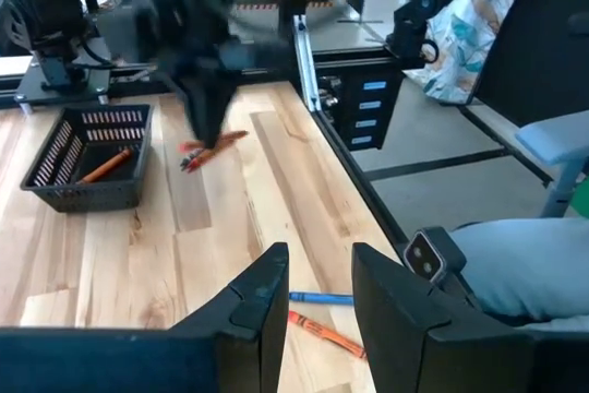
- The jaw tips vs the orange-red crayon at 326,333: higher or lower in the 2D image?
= higher
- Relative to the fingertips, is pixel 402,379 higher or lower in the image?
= lower
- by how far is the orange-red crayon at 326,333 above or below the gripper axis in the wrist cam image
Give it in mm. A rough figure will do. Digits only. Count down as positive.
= +161
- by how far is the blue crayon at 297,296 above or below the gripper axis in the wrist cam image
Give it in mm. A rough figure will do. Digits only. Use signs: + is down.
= +144
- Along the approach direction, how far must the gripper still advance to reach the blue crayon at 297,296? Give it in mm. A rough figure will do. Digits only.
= 186
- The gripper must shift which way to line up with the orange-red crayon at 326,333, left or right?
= right
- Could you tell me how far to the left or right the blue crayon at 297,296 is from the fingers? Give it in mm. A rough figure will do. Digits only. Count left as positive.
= +5
